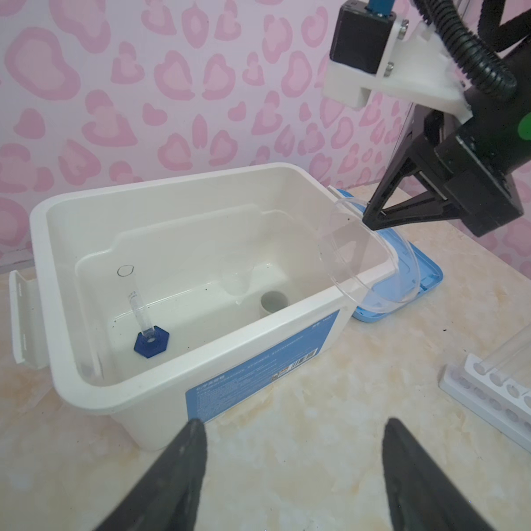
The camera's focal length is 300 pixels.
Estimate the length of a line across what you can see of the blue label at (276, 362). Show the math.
True size ≈ 17.7 cm
Edges: (187, 410), (326, 336)
Apparent size = √((326 − 187)² + (410 − 336)²) = 157 px
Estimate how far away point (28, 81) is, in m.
0.363
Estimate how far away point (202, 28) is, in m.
0.436
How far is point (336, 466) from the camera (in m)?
0.335
